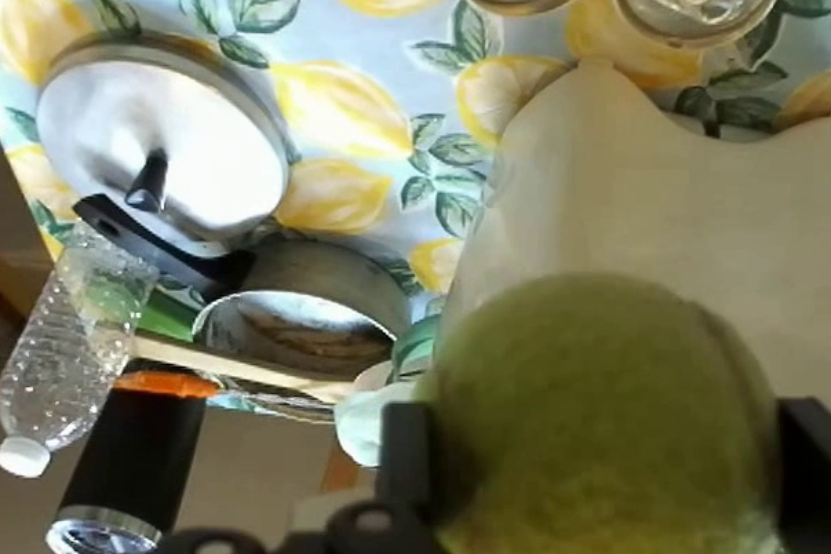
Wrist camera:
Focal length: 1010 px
The pot lid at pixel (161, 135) is the destination. Which way should the tennis ball be pushed: left or right?
Left.
Does the tennis ball lie closer to the camera than the bottle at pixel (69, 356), or farther from it?
Closer.
Would you say the pot lid is closer to the viewer than the tennis ball, or farther from the viewer?
Farther.
For a robot that picked up the tennis ball, which way would it carry it to reach the bottle, left or right in the frame?
Left.
If the fingers spread to 130 millimetres, is the pot lid narrow enough for them?
Yes.
To place the pot lid at the tennis ball, would a person move it down or up in the picture?
Down.
The bottle is the goal: which vertical direction on screen gets the pot lid there?
Down.
